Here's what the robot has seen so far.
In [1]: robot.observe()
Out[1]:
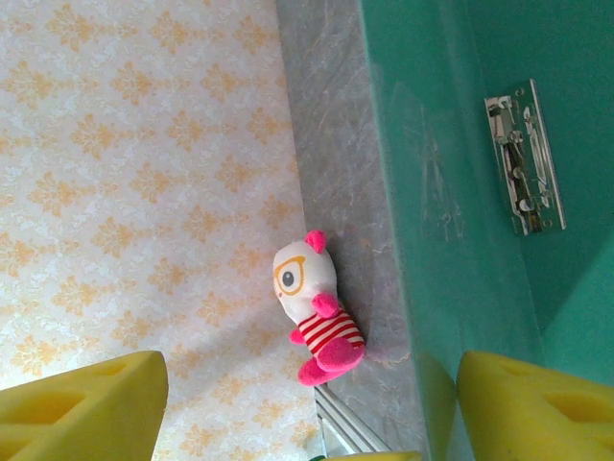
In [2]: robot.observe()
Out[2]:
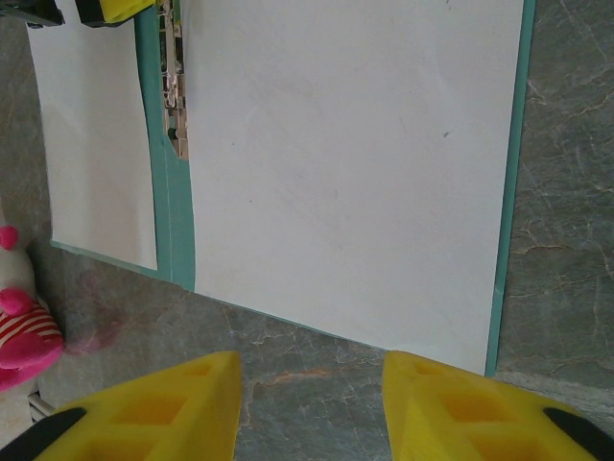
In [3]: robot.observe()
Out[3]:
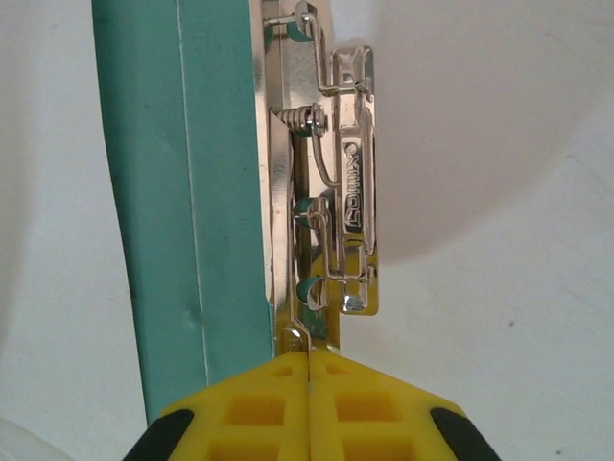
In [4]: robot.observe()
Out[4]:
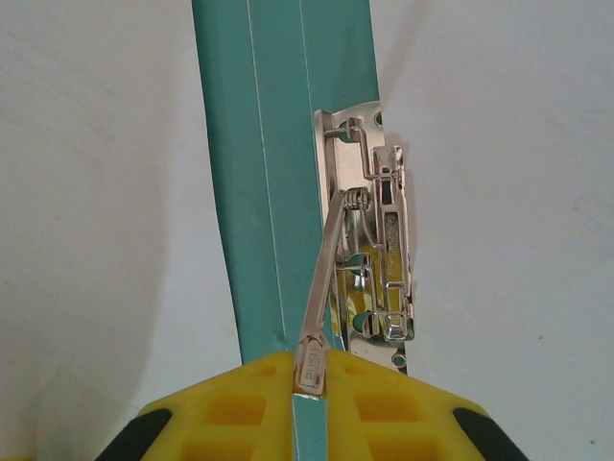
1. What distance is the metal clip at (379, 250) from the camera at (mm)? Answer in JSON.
{"estimate_mm": 136}
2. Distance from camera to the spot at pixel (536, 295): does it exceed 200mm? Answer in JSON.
{"estimate": false}
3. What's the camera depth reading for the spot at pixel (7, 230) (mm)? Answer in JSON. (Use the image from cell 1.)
{"estimate_mm": 477}
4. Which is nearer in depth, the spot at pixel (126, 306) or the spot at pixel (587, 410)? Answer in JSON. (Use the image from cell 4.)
{"estimate": "spot at pixel (587, 410)"}
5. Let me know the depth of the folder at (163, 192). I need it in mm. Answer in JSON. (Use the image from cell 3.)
{"estimate_mm": 107}
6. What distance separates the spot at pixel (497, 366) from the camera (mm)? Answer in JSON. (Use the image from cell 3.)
{"estimate_mm": 103}
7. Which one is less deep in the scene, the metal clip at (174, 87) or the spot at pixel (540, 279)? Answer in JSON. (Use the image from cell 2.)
{"estimate": "spot at pixel (540, 279)"}
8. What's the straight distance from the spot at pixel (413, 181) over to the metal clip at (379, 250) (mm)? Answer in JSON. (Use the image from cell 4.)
{"estimate_mm": 27}
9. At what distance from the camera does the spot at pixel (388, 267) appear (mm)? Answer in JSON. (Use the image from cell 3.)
{"estimate_mm": 102}
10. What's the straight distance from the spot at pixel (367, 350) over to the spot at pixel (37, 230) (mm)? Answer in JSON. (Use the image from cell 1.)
{"estimate_mm": 463}
